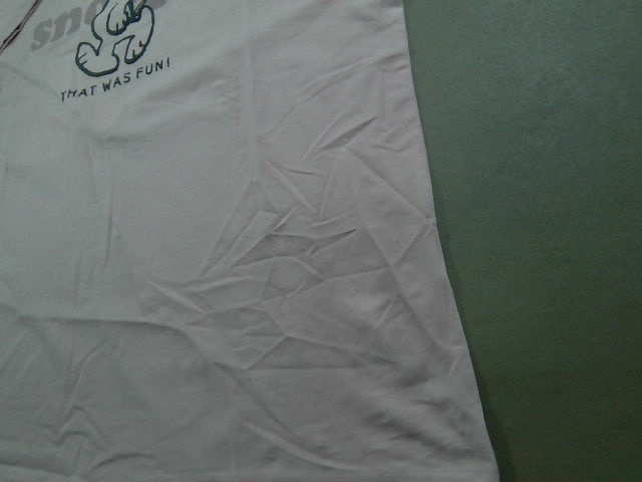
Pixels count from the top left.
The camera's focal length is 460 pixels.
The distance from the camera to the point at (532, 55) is 272 mm.
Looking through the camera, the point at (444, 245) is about 261 mm away.
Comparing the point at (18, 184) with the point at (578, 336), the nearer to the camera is the point at (578, 336).
